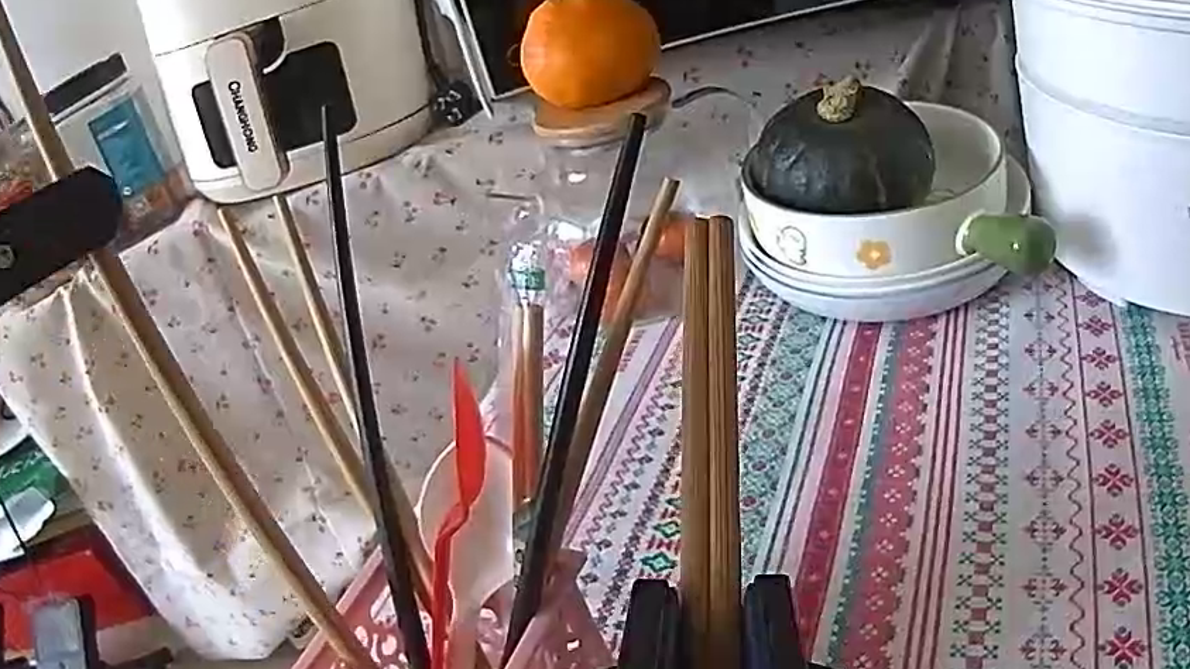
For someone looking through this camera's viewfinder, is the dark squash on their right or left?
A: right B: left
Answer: A
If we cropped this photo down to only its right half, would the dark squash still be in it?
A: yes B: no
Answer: A
